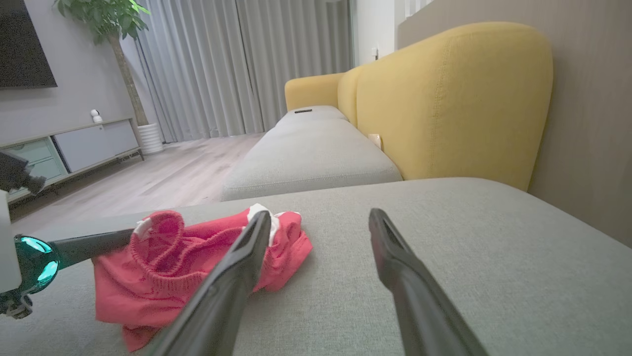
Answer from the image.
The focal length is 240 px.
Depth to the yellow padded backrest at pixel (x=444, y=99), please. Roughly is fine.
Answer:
Approx. 56cm.
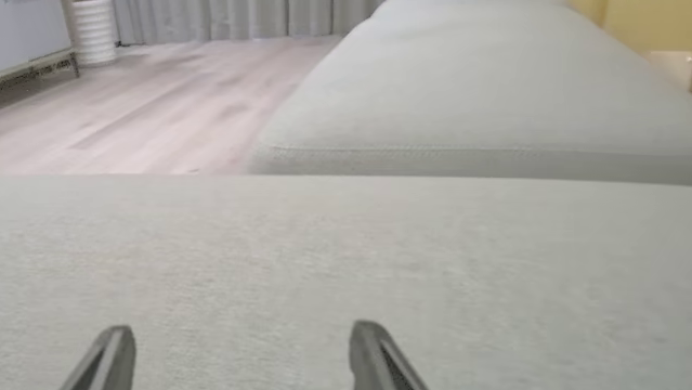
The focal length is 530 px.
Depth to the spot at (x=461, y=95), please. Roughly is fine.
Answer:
Approx. 73cm.
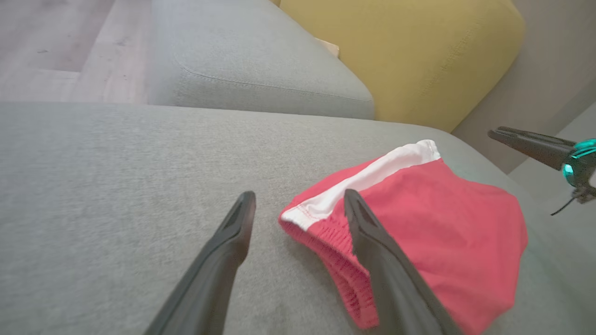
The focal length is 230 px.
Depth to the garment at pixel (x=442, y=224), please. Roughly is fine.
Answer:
Approx. 19cm.
